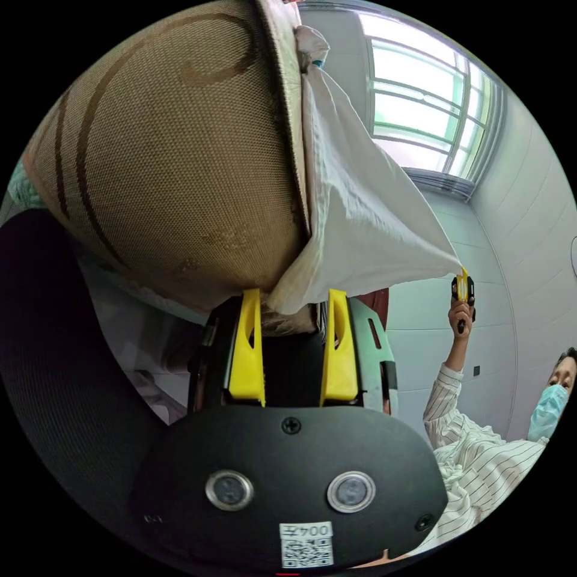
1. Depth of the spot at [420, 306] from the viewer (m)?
about 1.52 meters
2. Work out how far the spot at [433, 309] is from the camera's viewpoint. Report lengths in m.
about 1.49 meters
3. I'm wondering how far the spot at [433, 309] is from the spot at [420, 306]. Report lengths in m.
about 0.20 meters
